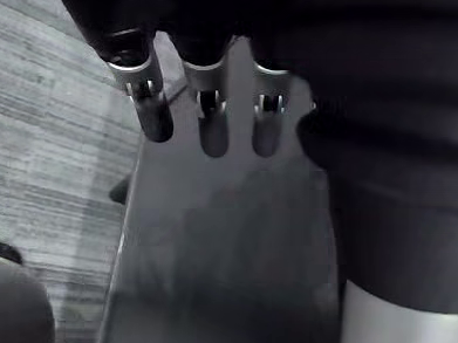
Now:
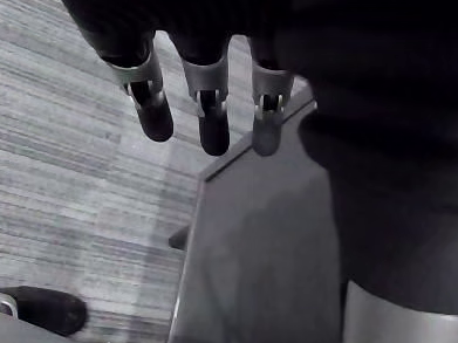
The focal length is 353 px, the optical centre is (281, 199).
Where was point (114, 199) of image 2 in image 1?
[48, 148]
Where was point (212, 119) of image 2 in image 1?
on the gripper
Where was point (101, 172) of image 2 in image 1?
[33, 118]
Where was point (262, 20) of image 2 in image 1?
on the gripper
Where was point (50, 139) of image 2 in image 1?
out of view
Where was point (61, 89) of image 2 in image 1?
out of view
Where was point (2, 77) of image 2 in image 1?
out of view
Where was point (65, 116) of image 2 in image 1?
out of view
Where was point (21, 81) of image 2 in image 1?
out of view
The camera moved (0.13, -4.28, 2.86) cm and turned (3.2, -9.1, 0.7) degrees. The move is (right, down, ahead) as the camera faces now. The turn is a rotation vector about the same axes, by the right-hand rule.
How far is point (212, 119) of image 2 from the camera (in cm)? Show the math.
In image 1: it moves with the camera, so can't triangulate
Depth by eye ≈ 18.9 cm
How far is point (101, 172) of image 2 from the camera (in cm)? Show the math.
In image 1: (33, 118)
Lens distortion: small
With the camera's turn undone = (33, 118) rotated by (-3.2, 9.1, -0.7) degrees = (110, 147)
Disparity in y = 147 - 172 = -25 px
Pixels from centre = 147 - 199 = -52 px
Depth = (focal length · move down - pixels from centre · move ahead) / disparity = (353 · (-4.28) - (-52) · 2.86) / (-25) = (-1510.84 - (-148.72)) / (-25) = -1362.12 / (-25) = 54.5 cm
